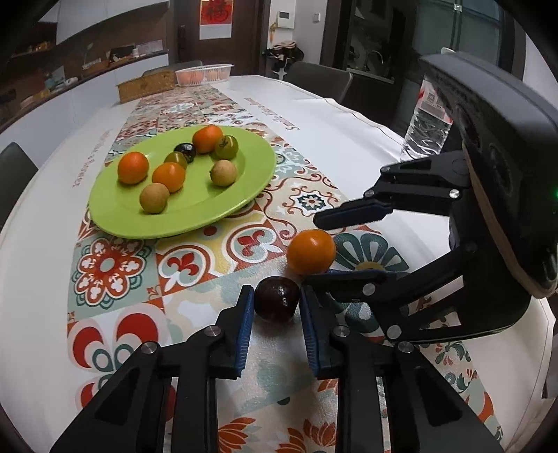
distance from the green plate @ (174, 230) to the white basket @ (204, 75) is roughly 83.8 cm
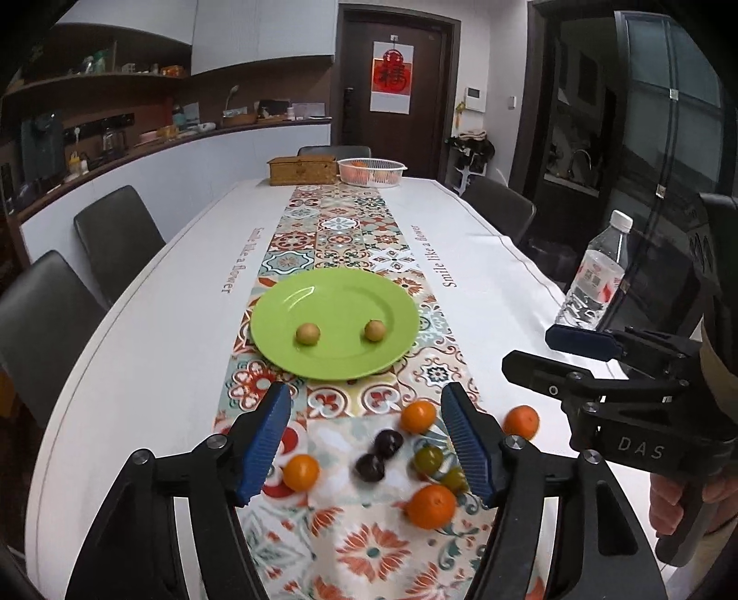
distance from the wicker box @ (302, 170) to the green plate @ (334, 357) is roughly 86.1 cm
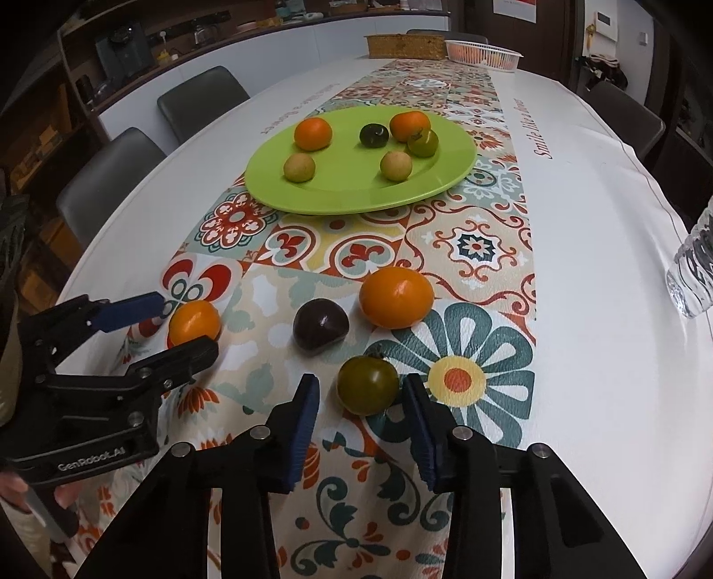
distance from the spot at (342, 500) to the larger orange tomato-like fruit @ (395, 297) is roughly 10.0 cm
